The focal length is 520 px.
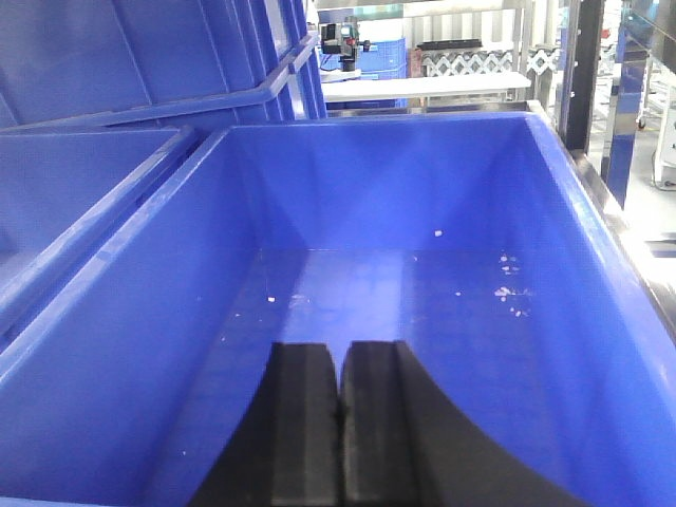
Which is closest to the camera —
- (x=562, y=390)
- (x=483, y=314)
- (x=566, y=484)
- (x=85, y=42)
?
(x=566, y=484)

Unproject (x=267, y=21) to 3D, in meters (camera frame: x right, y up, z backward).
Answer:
(-0.082, 0.252, -0.621)

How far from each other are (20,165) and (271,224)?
325 millimetres

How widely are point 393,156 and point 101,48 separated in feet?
1.159

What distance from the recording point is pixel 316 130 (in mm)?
583

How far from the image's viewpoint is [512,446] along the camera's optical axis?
1.301 ft

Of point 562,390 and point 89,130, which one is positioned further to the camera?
point 89,130

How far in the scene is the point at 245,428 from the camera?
0.089 m

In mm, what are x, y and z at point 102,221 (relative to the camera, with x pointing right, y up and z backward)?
(-192, 12, -433)

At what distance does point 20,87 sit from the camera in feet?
2.115

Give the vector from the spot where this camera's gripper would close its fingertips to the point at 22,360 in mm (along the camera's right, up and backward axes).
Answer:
(-174, -39, -172)

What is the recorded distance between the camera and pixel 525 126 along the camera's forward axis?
1.751ft

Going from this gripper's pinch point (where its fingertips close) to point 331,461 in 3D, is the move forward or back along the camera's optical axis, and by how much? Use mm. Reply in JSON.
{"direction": "back", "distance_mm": 41}

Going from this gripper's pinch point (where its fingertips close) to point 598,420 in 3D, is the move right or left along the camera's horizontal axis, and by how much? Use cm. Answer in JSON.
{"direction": "right", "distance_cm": 15.5}

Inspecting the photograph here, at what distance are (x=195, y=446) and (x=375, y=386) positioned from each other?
373mm

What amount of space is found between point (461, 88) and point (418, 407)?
2414 millimetres

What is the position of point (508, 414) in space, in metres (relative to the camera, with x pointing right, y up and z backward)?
(0.137, -0.143, -0.422)

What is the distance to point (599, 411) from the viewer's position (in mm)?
315

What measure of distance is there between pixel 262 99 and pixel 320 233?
172mm

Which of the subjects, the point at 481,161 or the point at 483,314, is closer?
the point at 483,314

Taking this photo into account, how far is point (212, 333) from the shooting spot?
52.1 centimetres

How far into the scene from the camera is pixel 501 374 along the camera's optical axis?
45.8 cm

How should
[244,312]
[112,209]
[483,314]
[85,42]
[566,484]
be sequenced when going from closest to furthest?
1. [566,484]
2. [112,209]
3. [483,314]
4. [244,312]
5. [85,42]

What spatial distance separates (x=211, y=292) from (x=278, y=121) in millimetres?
206

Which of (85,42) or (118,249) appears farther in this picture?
(85,42)

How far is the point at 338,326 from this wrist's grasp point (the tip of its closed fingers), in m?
0.414

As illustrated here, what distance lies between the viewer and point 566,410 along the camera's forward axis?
37.8cm
